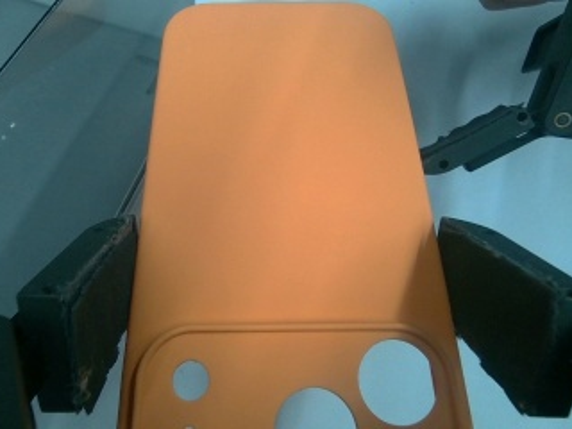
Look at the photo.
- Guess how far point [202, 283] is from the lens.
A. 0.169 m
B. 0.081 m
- B.
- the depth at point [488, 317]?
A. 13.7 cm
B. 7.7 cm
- B.
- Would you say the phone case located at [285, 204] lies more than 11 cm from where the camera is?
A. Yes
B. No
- B.
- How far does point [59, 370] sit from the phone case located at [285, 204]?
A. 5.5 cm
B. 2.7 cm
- A.
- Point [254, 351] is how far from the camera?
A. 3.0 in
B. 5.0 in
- A.
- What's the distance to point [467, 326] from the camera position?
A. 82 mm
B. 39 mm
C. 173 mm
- A.
